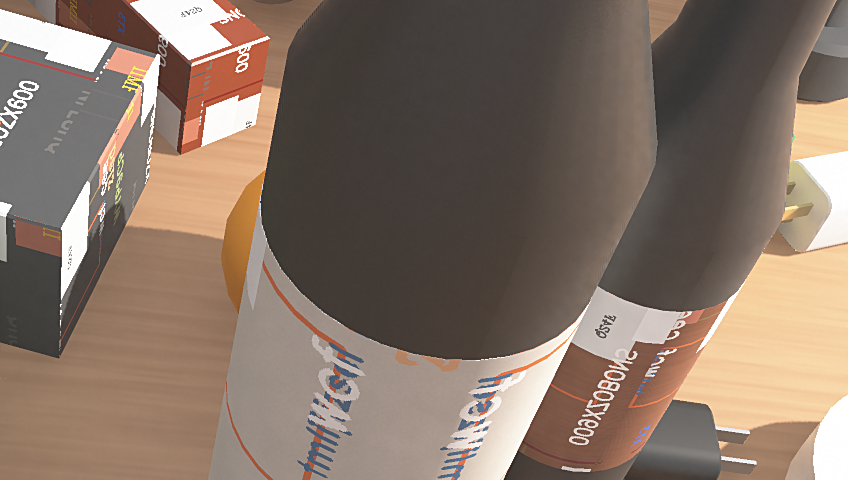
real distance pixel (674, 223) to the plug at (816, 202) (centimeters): 23.5
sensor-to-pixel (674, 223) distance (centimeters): 29.8
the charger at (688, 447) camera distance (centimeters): 41.5
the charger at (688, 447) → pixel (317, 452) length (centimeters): 18.3
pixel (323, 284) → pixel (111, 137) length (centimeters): 17.7
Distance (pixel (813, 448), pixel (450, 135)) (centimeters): 26.1
